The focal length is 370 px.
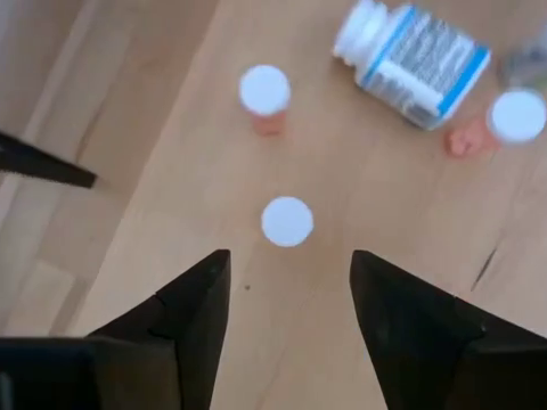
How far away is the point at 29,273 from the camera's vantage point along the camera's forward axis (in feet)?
0.821

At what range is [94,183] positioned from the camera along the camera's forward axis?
0.832 feet

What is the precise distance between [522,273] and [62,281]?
0.314m

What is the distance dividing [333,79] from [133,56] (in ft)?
0.466

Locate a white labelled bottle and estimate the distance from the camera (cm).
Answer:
(414, 49), 21.9 cm

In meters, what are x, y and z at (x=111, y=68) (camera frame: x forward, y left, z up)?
(0.258, 0.116, 0.097)

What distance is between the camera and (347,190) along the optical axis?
25.4cm

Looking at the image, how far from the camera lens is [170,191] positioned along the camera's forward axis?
9.98 inches

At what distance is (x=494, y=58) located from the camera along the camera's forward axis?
0.258 metres

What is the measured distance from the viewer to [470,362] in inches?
2.17

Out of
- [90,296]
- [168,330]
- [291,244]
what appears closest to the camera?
[168,330]

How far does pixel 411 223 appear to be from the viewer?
0.252 m

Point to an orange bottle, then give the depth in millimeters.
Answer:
(286, 220), 191 millimeters

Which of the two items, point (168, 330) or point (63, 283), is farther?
point (63, 283)

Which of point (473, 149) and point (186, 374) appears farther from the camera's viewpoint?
point (473, 149)

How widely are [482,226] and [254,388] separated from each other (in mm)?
188

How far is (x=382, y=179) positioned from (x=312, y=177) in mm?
47

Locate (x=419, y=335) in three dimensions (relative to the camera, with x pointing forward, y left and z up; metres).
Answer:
(0.068, -0.027, -0.024)

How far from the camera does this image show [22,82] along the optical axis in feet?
0.844
